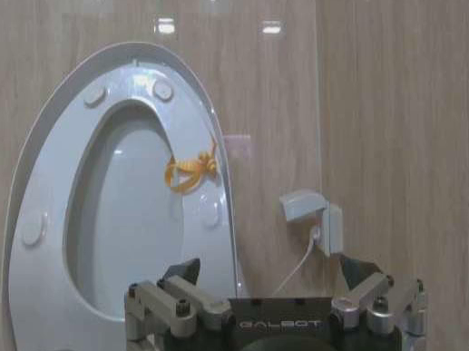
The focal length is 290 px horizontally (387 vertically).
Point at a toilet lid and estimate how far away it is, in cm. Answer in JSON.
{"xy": [97, 224], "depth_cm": 56.8}
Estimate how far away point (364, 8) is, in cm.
61.7
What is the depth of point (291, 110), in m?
0.892
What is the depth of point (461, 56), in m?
0.371
